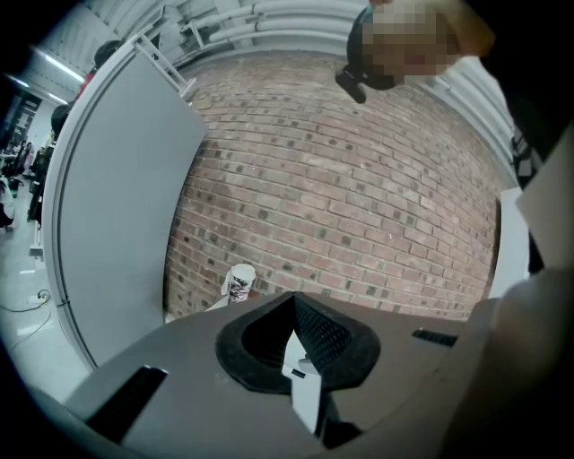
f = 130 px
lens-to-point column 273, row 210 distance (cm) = 54.8
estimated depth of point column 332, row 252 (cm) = 51.8
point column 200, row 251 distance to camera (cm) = 57.7
